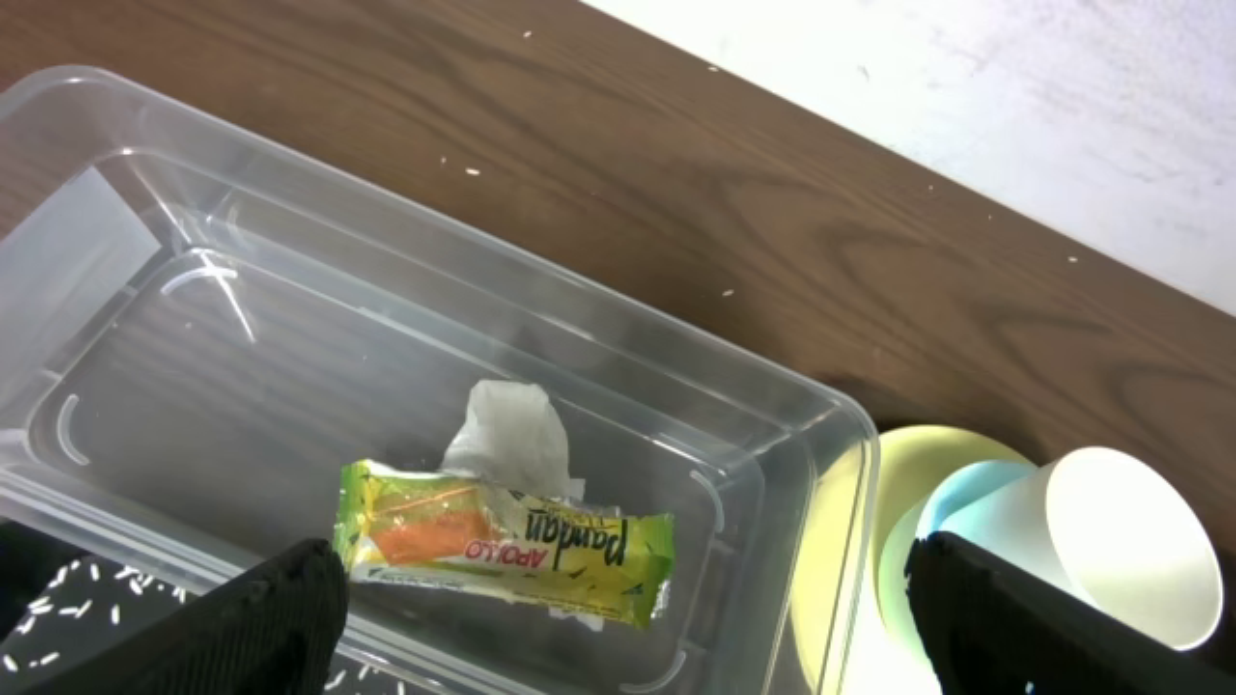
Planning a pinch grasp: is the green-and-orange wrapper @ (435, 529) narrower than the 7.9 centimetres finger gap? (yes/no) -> yes
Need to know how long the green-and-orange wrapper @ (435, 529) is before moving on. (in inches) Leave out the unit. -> 5.1
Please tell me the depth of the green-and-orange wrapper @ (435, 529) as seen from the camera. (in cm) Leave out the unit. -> 24.2
